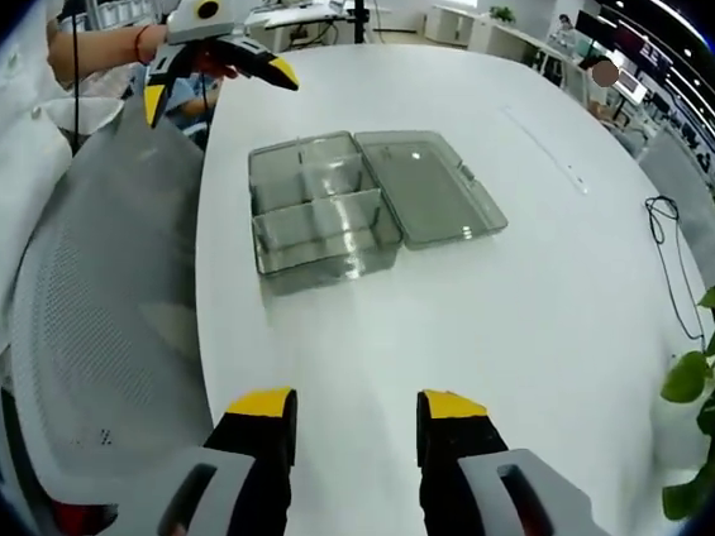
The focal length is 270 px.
Report the point-to-point distance between the surface at (430, 363) and the surface at (394, 213). Measure in millimeters. Format: JSON
Answer:
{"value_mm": 128}
Depth check: is the surface at (335, 450) in front of the surface at (452, 258) from the camera's point of view? Format: JSON
Answer:
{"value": true}
How far do you reckon the surface at (468, 319) is from the surface at (563, 202) in millimeters? Format: JSON
Answer:
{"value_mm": 268}
How far is the surface at (335, 450) located from the surface at (161, 368) in millimeters? Format: JSON
Answer:
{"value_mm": 157}
how far behind the surface at (468, 319), depth-wise, is the surface at (563, 202) in millimeters? Format: JSON
Answer:
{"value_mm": 84}
